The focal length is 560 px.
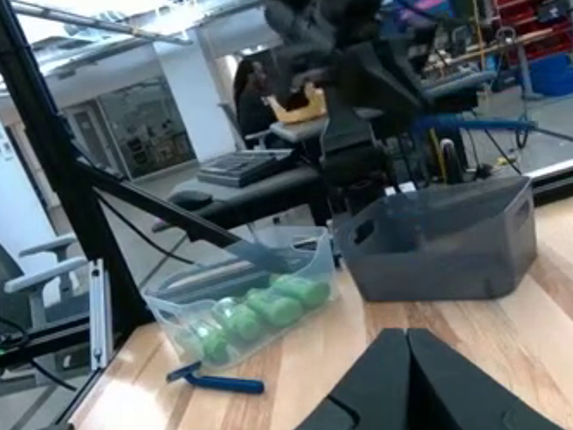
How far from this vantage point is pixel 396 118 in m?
0.511

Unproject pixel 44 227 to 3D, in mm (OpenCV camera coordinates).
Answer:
(-1543, 87, 3805)

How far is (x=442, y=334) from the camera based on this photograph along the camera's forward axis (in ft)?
1.594

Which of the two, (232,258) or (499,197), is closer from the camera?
(499,197)

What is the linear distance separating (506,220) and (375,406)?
1.498 ft

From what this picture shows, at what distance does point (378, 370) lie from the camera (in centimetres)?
8.1

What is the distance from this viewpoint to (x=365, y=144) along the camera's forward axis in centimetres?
70.2

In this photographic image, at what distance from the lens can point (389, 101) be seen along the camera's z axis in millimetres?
495

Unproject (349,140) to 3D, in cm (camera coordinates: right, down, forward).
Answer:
(8.1, -9.2, 70.5)

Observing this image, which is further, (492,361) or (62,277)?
(62,277)

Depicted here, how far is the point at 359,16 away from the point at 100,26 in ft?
15.864

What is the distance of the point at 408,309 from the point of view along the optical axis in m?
0.556

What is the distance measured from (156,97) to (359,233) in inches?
186.30

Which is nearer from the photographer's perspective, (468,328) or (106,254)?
(468,328)

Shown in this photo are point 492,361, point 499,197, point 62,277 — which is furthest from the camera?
point 62,277

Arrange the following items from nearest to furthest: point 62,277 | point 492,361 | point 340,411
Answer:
point 340,411 < point 492,361 < point 62,277

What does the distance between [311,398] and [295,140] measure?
2.730 ft

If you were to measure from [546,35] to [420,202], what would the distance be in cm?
490.8

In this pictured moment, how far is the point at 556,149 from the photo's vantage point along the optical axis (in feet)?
11.456

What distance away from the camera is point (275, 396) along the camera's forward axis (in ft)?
1.592

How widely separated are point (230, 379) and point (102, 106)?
4816 mm

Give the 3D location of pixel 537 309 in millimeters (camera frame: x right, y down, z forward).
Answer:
(222, 84, 468)

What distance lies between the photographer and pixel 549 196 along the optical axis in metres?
0.720
